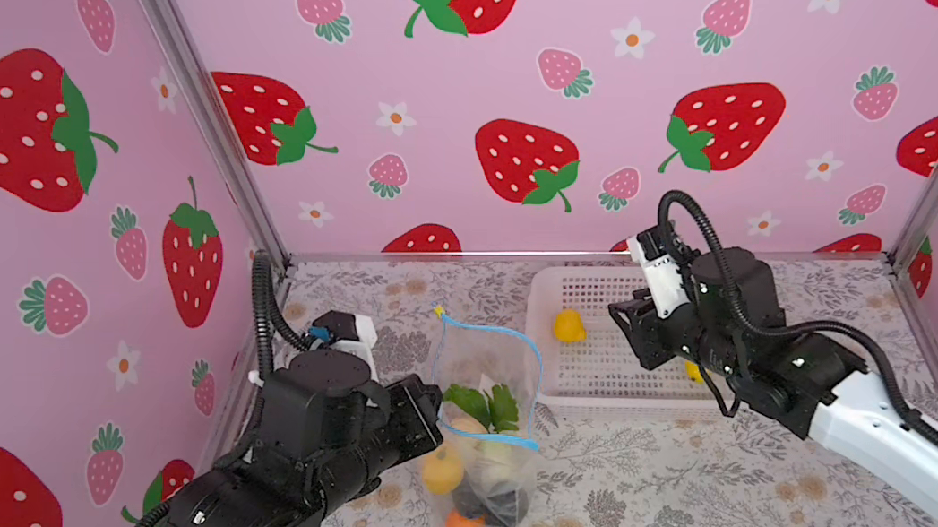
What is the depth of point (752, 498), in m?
0.937
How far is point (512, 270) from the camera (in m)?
1.231
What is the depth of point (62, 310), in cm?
73.3
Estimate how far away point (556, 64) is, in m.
0.989
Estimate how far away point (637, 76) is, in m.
1.002
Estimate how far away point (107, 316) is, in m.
0.774
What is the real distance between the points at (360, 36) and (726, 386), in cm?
77.4
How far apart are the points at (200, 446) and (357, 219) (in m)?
0.468
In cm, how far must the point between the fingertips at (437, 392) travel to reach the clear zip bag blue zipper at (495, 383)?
18.8
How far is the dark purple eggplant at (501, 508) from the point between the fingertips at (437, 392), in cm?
21.6
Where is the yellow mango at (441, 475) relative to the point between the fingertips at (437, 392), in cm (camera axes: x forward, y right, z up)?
18.4, -2.9, -12.9
